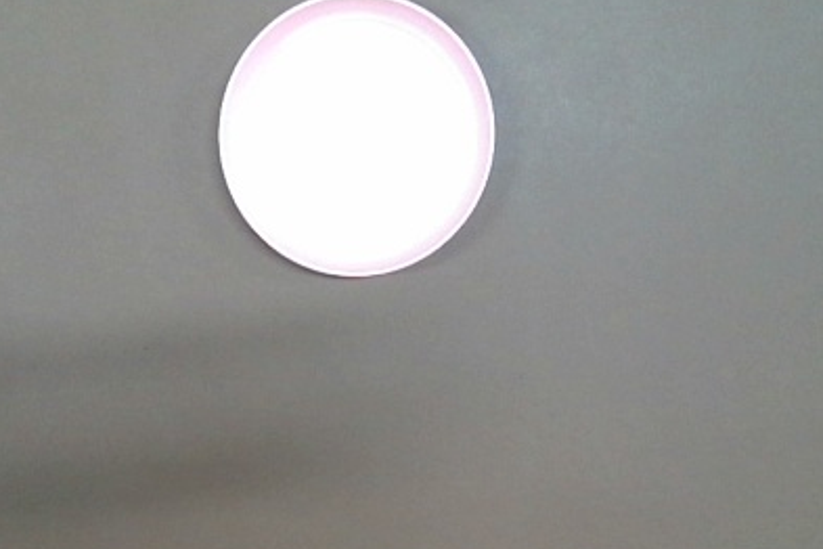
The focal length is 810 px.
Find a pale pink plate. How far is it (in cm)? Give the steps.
Pixel: (354, 133)
Opposite edges: (218, 135), (495, 135)
Span in pixels = 495 - 218 = 277 px
Physical span ~ 19.8 cm
Distance = focal length * physical span / span in pixels = 810 * 19.8 / 277 = 57.9 cm
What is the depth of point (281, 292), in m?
0.62
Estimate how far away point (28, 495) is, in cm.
66.9
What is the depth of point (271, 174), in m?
0.59
